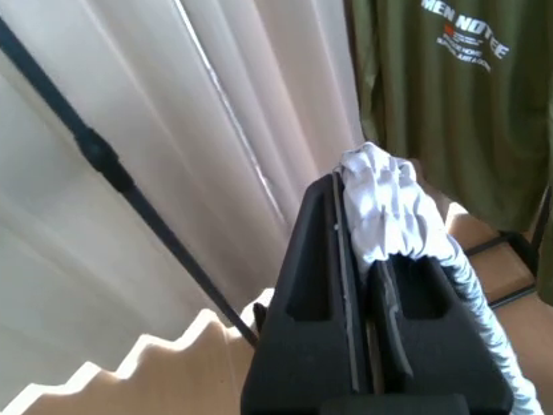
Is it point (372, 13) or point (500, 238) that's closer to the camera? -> Pretty sure it's point (372, 13).
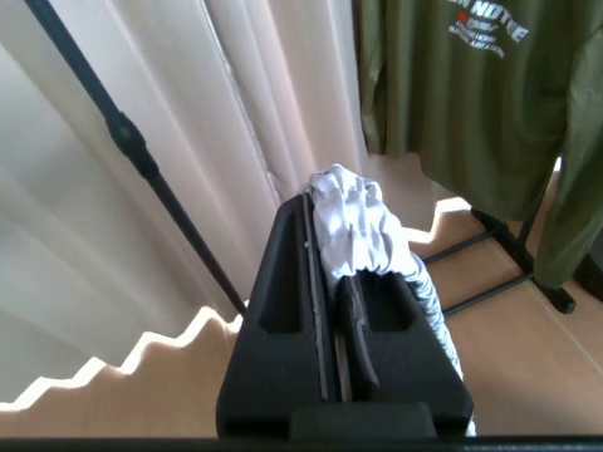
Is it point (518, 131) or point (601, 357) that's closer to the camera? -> Pretty sure it's point (518, 131).
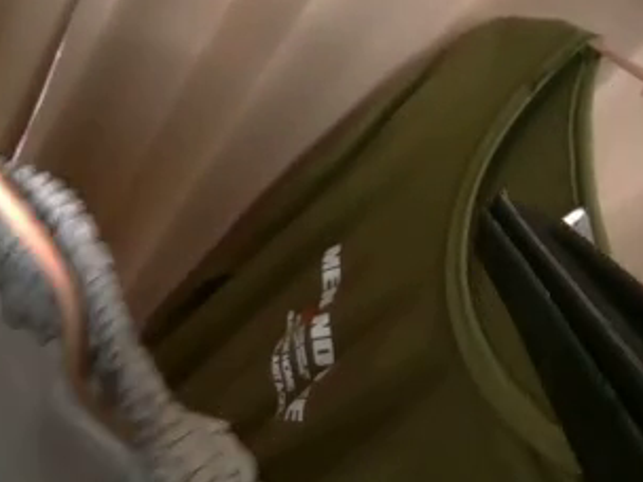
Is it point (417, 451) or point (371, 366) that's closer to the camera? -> Pretty sure it's point (417, 451).
